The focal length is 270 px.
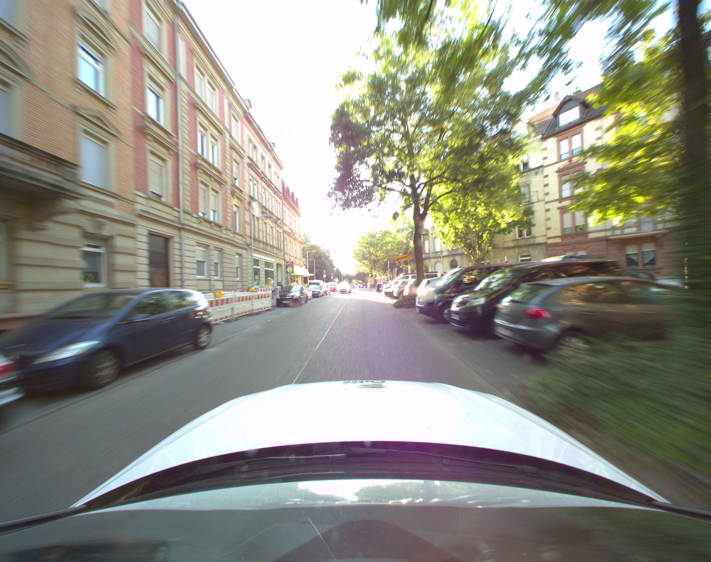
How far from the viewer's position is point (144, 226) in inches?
465

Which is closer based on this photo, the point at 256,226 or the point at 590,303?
the point at 590,303

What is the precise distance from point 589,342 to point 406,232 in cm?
6130

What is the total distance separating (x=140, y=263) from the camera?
11483 mm

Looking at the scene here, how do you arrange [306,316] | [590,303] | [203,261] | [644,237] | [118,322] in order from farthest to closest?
1. [644,237]
2. [203,261]
3. [306,316]
4. [118,322]
5. [590,303]

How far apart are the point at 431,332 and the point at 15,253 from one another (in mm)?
11799

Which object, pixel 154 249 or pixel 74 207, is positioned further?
pixel 154 249

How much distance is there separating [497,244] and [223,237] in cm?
2953

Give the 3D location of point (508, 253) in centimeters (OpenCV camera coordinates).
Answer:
(1739, -295, 3123)

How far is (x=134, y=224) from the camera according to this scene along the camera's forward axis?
1114 cm

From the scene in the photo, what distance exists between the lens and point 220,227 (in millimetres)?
17980

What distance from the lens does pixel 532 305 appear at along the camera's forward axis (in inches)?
181

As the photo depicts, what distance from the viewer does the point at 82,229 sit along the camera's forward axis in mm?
9140

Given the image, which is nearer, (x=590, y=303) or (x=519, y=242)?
(x=590, y=303)

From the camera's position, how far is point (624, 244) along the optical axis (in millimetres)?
23240

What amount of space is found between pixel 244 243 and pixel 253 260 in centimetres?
152

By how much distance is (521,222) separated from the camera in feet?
82.8

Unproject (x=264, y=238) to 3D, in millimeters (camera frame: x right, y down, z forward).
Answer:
(-9814, -4106, 27298)

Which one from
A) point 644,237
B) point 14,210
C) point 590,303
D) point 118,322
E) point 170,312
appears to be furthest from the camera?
point 644,237

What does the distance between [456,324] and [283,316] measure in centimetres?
886

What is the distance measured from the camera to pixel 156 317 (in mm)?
5455

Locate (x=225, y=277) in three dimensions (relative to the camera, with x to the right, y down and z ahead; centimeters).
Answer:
(-939, -12, 1849)

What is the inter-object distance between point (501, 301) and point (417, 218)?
391 inches
